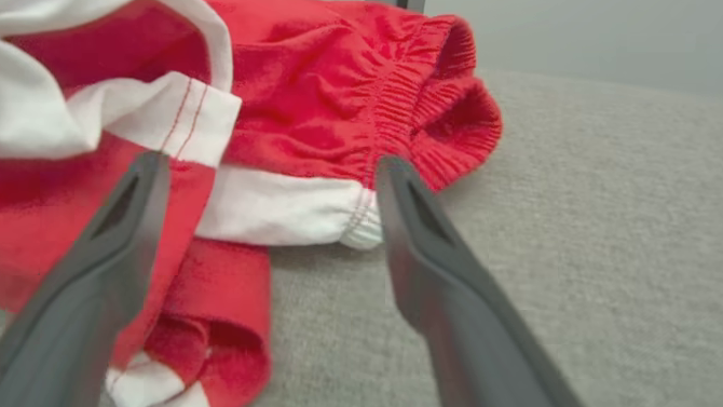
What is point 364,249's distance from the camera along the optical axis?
16.4 centimetres

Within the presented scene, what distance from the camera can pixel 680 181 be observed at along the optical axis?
0.219 meters

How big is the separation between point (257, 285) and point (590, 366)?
0.294ft

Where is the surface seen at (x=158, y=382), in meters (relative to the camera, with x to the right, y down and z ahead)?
(-0.048, 0.043, 0.124)

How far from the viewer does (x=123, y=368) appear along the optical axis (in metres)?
0.121

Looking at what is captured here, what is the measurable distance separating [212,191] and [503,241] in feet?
0.314

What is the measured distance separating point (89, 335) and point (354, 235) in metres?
0.096

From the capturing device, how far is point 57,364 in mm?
61

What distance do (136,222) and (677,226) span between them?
0.185m

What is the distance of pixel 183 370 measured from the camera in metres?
0.129

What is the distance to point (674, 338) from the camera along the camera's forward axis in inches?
6.35

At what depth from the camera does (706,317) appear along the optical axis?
0.168 m

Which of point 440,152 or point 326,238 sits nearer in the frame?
point 326,238

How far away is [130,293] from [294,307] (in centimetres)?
7.6

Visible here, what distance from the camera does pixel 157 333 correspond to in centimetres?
13.2

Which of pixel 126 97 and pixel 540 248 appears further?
pixel 540 248

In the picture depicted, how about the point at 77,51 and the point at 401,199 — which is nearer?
the point at 401,199

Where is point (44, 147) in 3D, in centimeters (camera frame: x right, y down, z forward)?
(-6.7, -1.1, 10.2)

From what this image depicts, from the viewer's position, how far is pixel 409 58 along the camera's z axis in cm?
21.3

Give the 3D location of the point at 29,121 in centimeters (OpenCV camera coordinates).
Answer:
(-6.8, -1.6, 9.9)

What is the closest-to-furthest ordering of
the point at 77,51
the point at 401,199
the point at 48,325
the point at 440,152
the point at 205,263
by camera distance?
the point at 48,325 < the point at 401,199 < the point at 77,51 < the point at 205,263 < the point at 440,152

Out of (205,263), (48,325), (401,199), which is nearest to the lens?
(48,325)

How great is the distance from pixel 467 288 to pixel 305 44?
0.411 feet
